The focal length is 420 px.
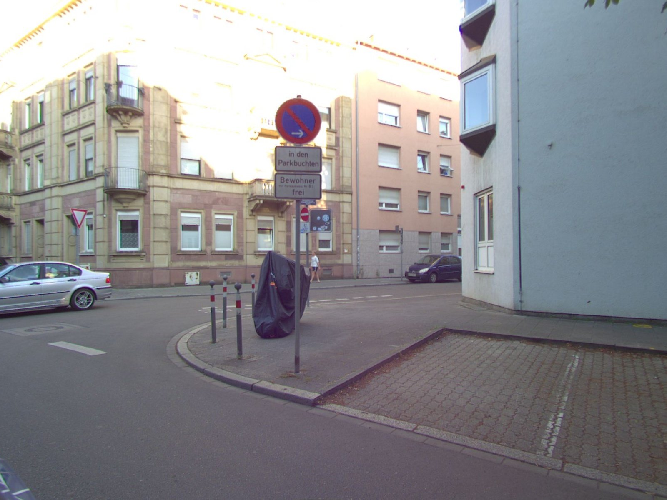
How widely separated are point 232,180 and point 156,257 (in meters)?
5.37

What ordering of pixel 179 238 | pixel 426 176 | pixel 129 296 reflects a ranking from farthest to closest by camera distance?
pixel 426 176, pixel 179 238, pixel 129 296

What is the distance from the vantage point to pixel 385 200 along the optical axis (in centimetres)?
2722

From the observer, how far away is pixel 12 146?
78.7 feet

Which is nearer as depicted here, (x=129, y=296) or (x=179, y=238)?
(x=129, y=296)

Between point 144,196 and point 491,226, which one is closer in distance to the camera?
point 491,226

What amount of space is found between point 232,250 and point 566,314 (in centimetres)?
1593

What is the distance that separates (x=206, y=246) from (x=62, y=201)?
8200 millimetres

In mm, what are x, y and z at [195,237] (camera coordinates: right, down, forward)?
(-6765, -603, 20178)

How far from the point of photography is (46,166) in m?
21.9

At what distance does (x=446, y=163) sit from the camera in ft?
100

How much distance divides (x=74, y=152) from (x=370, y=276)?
17544 millimetres

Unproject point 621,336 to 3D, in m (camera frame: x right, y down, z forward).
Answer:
(4.70, 1.37, 7.00)

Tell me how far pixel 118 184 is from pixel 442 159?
2163cm

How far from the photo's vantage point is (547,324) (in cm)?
812

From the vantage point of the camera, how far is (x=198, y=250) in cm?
2018

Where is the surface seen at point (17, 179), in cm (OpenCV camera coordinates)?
(-1883, -408, 2402)

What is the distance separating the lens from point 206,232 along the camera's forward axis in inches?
797

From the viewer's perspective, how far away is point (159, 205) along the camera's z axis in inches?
741

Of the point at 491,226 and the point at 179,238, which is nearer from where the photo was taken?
the point at 491,226

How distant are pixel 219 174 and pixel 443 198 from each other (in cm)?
1725

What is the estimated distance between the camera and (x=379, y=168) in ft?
87.4

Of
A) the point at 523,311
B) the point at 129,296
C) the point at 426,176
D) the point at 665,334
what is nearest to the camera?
the point at 665,334
